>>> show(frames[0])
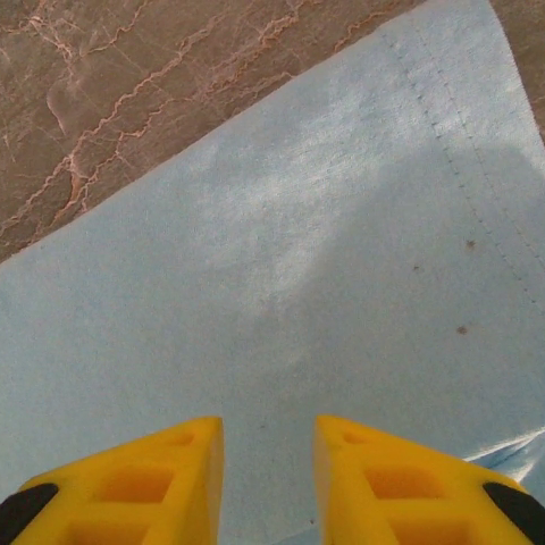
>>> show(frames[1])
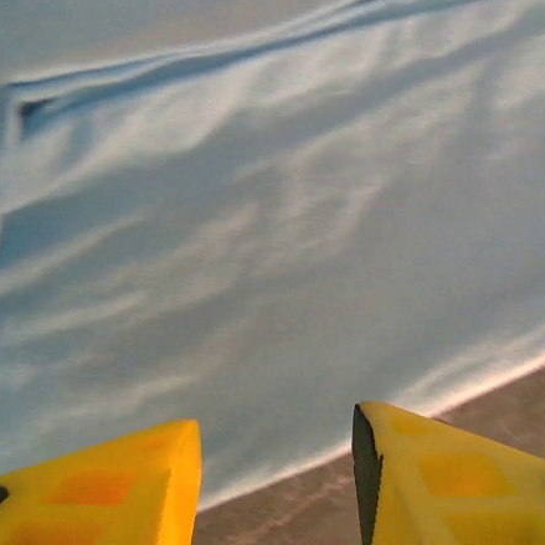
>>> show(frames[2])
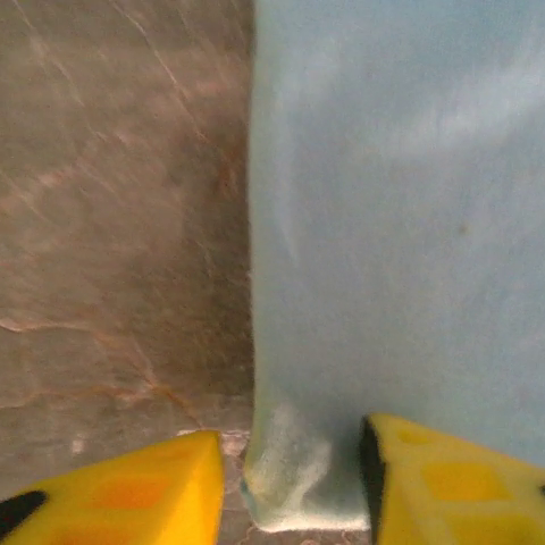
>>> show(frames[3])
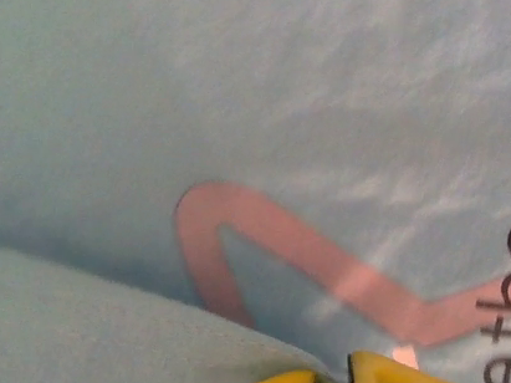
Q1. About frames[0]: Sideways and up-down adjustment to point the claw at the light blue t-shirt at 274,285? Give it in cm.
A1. 0.2 centimeters to the right, 1.3 centimeters up

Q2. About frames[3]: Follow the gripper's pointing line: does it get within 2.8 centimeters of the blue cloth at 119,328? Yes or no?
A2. No

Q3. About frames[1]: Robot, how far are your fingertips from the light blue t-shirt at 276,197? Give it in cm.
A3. 5.4 centimeters

